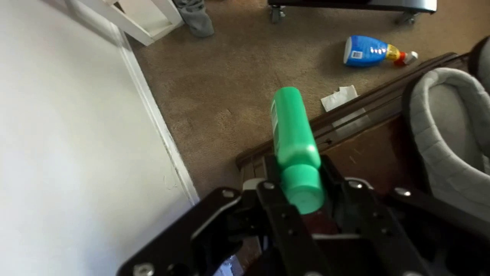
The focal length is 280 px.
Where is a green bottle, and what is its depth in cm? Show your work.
Pixel: (295, 145)
Endpoints: (275, 154), (316, 146)
Size in the image = sqrt((316 - 275)^2 + (154 - 146)^2) = 42 px
Actual size ≈ 2.3 cm
Distance = focal length * actual size / size in the image = 280 * 2.3 / 42 = 15.3 cm
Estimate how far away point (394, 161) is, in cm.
36.8
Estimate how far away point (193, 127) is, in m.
1.135
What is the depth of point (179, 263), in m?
0.084
